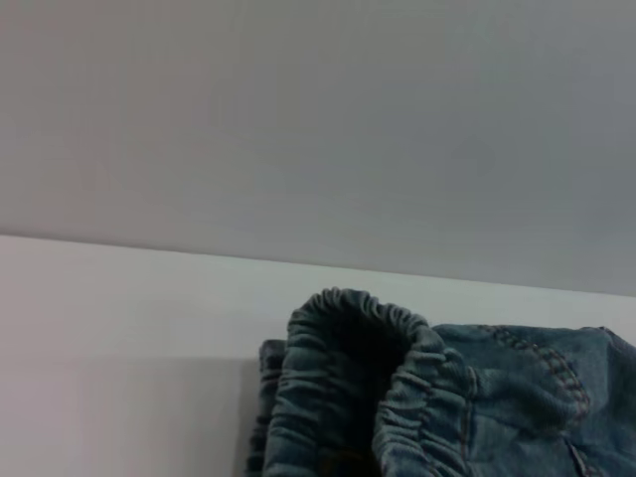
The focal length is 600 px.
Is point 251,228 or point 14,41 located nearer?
point 14,41

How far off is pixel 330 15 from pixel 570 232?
23.3 cm

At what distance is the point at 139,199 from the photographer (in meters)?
0.330

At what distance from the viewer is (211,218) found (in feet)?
1.140

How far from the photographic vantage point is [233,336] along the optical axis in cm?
30.0

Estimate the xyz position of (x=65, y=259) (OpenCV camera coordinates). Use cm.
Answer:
(-12.6, 0.9, 31.1)

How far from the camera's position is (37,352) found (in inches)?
10.18

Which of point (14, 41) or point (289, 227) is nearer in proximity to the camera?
point (14, 41)

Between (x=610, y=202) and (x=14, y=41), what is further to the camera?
(x=610, y=202)

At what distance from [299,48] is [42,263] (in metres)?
0.166

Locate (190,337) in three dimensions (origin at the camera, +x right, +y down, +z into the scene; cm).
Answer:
(-5.8, 4.6, 29.0)

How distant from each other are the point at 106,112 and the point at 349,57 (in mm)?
122

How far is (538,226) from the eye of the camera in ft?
1.331

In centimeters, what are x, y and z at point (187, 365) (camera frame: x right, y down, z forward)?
(-5.6, 5.6, 27.5)

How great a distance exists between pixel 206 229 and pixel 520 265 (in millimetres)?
221

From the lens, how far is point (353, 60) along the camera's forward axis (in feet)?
0.998

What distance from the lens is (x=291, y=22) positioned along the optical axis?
28.6cm

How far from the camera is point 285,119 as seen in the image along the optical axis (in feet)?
1.044

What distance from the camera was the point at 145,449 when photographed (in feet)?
0.777

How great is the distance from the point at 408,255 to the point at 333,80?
0.454 feet

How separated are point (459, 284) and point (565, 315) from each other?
0.266 feet
